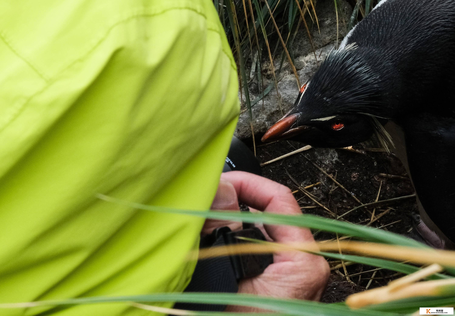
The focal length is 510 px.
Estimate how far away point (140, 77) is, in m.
0.360
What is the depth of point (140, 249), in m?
0.415
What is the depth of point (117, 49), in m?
0.347
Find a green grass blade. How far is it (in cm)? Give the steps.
Pixel: (286, 219)
Opposite edges: (100, 197), (423, 244)
Size in the image = sqrt((423 - 100)^2 + (244 - 197)^2) = 326 px
Physical size ≈ 20.0 cm
Depth = focal length * physical size / size in the image = 510 * 20.0 / 326 = 31.3 cm
